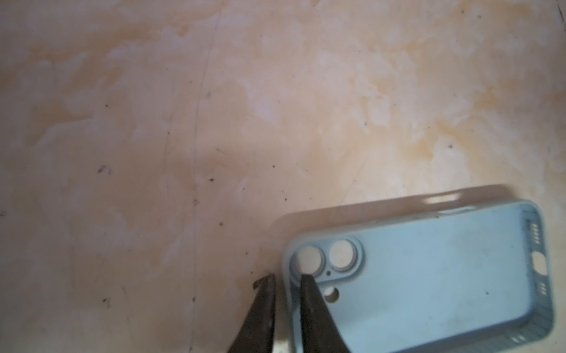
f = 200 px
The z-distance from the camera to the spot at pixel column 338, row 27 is 111 millimeters.
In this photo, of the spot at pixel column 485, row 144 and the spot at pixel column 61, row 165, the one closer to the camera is the spot at pixel column 61, row 165.
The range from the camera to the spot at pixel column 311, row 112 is 106 millimeters.
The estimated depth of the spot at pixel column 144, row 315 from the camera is 91 millimeters.
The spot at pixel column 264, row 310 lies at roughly 71 millimeters from the camera.
